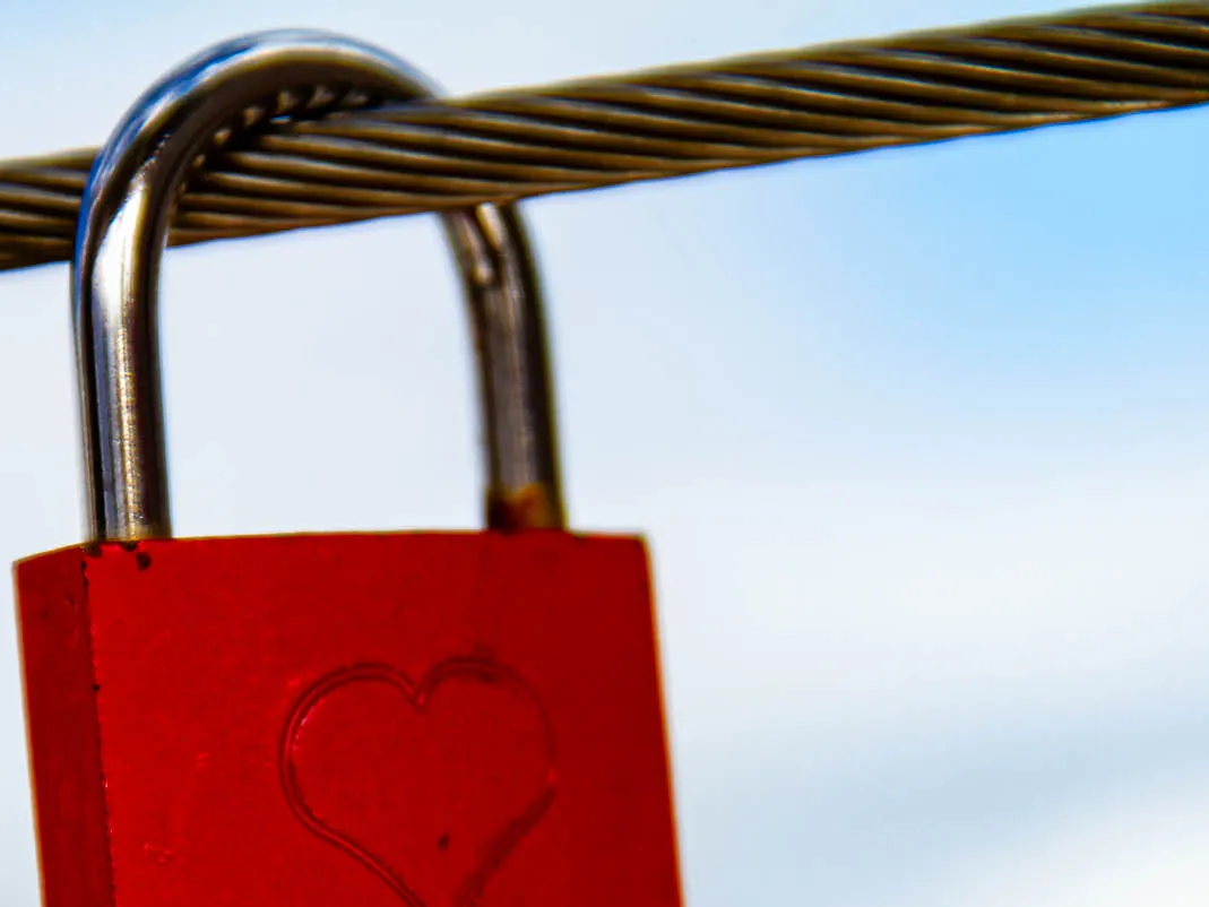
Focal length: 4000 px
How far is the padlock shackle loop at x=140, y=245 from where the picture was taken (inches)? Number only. 10.1
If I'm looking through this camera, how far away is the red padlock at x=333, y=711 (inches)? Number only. 10.0
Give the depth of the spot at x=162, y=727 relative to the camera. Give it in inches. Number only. 9.8
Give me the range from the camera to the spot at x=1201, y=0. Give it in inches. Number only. 9.6
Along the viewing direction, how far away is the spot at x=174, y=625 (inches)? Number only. 9.9
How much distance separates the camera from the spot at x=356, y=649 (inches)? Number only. 10.1
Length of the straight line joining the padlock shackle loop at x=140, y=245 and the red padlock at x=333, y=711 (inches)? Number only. 1.3
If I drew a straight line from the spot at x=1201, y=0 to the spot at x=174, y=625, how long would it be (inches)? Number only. 2.9
